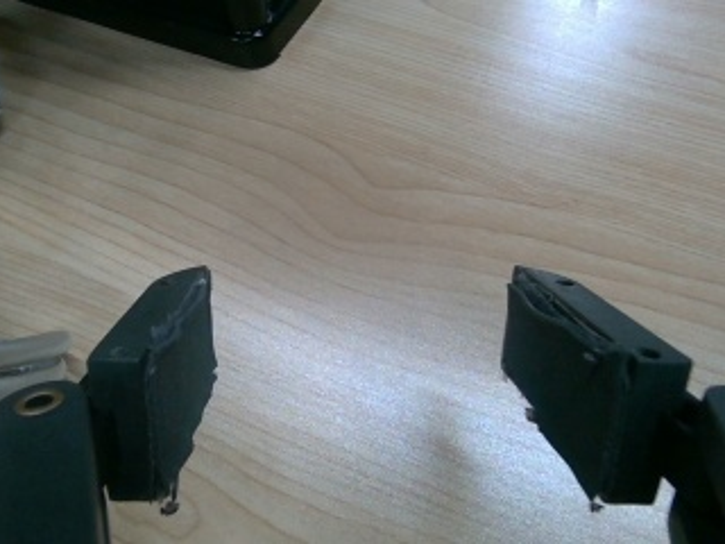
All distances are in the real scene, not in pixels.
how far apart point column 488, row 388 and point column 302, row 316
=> 0.06 metres
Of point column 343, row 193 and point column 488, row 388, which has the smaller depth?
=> point column 488, row 388
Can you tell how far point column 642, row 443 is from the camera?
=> 0.07 metres
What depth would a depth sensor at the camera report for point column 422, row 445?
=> 0.14 metres
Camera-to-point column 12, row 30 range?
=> 0.22 metres
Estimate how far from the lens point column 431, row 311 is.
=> 0.16 metres
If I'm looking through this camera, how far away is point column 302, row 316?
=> 0.15 metres
